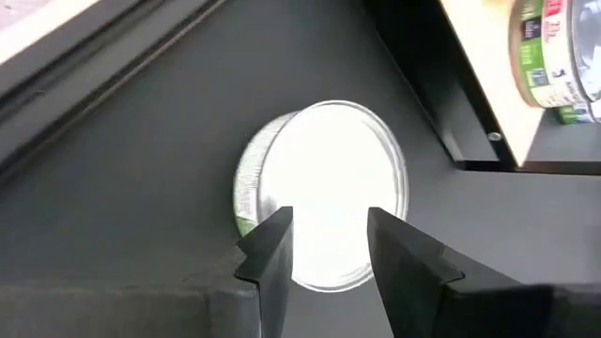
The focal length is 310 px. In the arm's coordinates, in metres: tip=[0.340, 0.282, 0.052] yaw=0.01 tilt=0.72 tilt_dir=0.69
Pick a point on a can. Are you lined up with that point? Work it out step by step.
Can: at (549, 38)
Where the gripper would land if it went straight down: (265, 217)
Gap right in the picture: about 0.156 m
Gap up in the picture: about 0.106 m
Picture right, in the arm's axes = (cos(yaw), sin(yaw)) = (cos(0.01), sin(0.01)) = (1.000, 0.010)
Picture up, in the arm's axes = (-sin(yaw), cos(yaw)) = (-0.010, 1.000)
Move = gap right * picture right + gap up * picture up = 0.156 * (1.000, 0.010) + 0.106 * (-0.010, 1.000) = (0.155, 0.108) m
New position = tip + move = (0.340, 0.282) + (0.155, 0.108) = (0.495, 0.390) m
Distance to move = sqrt(0.155^2 + 0.108^2) = 0.189 m
Lined up (within 0.02 m)? 0.189 >= 0.02, so no
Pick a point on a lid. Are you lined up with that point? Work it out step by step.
Lid: at (580, 18)
Where the gripper would land if it went straight down: (265, 217)
Gap right in the picture: about 0.165 m
Gap up in the picture: about 0.115 m
Picture right, in the arm's axes = (cos(yaw), sin(yaw)) = (cos(0.01), sin(0.01)) = (1.000, 0.010)
Picture up, in the arm's axes = (-sin(yaw), cos(yaw)) = (-0.010, 1.000)
Move = gap right * picture right + gap up * picture up = 0.165 * (1.000, 0.010) + 0.115 * (-0.010, 1.000) = (0.164, 0.117) m
New position = tip + move = (0.340, 0.282) + (0.164, 0.117) = (0.504, 0.399) m
Distance to move = sqrt(0.164^2 + 0.117^2) = 0.201 m
Lined up (within 0.02 m)? 0.201 >= 0.02, so no
